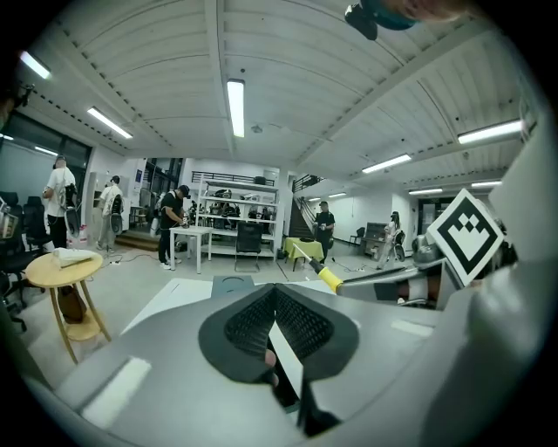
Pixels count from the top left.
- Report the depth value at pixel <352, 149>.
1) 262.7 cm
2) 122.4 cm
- 1
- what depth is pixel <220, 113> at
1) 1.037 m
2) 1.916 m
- 2
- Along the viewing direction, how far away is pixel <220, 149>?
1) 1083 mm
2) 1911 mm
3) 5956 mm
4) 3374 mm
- 4
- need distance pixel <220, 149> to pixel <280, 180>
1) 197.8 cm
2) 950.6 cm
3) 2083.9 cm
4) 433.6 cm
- 1
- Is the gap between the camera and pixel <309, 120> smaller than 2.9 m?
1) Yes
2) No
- 1
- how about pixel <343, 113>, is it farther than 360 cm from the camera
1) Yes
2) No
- 2
